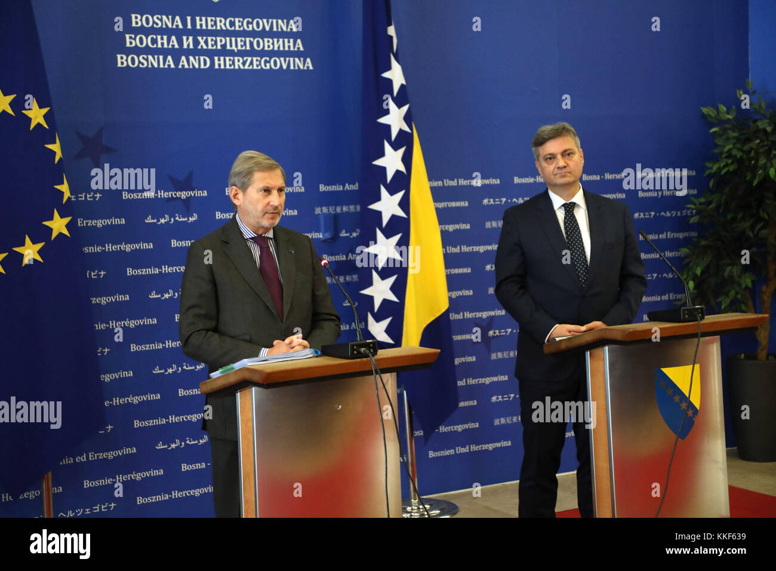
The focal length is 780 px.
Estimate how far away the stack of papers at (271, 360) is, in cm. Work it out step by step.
Opposite edges: (211, 373), (319, 351)
True size across the view: about 35.4 cm
Apparent size = sqrt((319 - 211)^2 + (373 - 351)^2) = 110 px
Distance from the camera = focal length * true size / apparent size = 780 * 35.4 / 110 = 251.0 cm
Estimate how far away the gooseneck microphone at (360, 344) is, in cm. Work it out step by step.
Opposite edges: (325, 259), (327, 356)
True size across the view: about 30.3 cm
Apparent size = sqrt((327 - 325)^2 + (356 - 259)^2) = 97 px
Distance from the camera = focal length * true size / apparent size = 780 * 30.3 / 97 = 243.6 cm
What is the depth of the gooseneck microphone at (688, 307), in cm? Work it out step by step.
Opposite edges: (642, 231), (650, 321)
True size across the view: about 33.7 cm
Apparent size = sqrt((650 - 642)^2 + (321 - 231)^2) = 90 px
Distance from the camera = focal length * true size / apparent size = 780 * 33.7 / 90 = 292.1 cm
